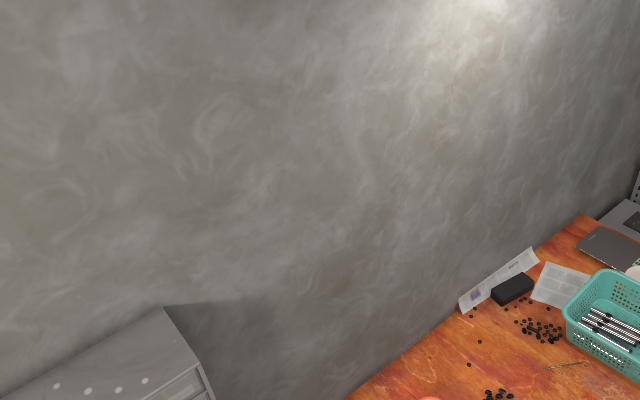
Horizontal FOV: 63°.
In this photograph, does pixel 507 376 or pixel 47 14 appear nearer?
pixel 47 14

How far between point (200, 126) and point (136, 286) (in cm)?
30.5

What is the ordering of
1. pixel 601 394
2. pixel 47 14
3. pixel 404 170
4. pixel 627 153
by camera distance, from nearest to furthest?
pixel 47 14
pixel 404 170
pixel 601 394
pixel 627 153

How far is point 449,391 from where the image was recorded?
1.547m

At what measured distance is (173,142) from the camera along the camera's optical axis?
82.9 centimetres

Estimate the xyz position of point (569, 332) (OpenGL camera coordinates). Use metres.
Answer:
(0.765, -0.406, -1.607)

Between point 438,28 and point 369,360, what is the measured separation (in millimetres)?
960

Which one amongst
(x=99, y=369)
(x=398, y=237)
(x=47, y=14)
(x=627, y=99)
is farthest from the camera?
(x=627, y=99)

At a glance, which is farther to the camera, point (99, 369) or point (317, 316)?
point (317, 316)

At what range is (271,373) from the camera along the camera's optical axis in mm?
1279

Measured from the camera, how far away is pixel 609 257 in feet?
6.099

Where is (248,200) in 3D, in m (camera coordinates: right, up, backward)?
(-0.134, -0.001, -0.980)

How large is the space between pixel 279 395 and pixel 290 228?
20.28 inches

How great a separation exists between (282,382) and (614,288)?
1.128 m

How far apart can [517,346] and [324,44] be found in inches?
46.95

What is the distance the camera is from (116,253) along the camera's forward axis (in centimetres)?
85.7

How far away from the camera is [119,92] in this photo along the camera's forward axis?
741mm

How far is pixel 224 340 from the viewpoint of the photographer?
1.118 metres

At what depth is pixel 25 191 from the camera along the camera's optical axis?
0.724 meters

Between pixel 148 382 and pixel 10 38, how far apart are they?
1.769ft

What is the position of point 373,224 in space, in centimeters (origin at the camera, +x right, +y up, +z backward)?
(12.8, -5.9, -125.6)

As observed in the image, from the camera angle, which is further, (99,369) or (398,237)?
(398,237)

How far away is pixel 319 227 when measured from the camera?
1140 mm
